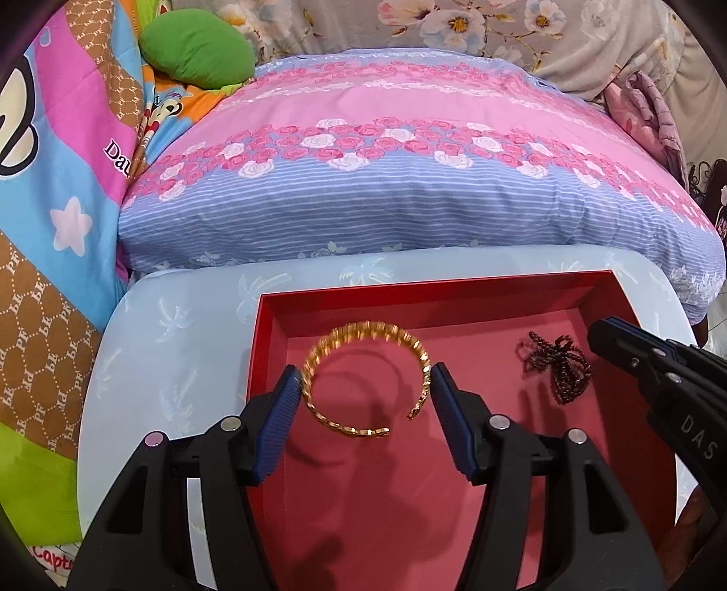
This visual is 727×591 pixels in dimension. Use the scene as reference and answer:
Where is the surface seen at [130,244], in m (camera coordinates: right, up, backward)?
(-0.273, 0.059, -0.239)

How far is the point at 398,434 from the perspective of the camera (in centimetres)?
14.4

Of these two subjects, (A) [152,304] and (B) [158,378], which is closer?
(B) [158,378]

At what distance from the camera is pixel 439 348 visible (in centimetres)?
17.1

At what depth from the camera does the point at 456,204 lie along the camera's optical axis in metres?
0.234

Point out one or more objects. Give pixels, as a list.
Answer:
- gold bangle (364, 382)
- red tray (609, 291)

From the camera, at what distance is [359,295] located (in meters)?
0.149

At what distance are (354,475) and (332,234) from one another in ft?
0.660

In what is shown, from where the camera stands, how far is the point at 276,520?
0.105 meters

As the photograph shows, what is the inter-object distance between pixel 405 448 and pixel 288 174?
0.237 meters

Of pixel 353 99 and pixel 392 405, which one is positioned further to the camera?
pixel 353 99

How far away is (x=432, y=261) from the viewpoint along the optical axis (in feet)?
0.720

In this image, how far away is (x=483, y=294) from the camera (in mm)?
155

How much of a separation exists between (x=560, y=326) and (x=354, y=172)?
0.703ft

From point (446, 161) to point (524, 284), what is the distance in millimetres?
157

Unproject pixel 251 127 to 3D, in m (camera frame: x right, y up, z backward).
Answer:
(-0.154, 0.231, -0.312)

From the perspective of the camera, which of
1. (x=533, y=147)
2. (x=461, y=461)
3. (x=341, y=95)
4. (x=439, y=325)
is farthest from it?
(x=341, y=95)

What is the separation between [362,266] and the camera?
21.8 cm
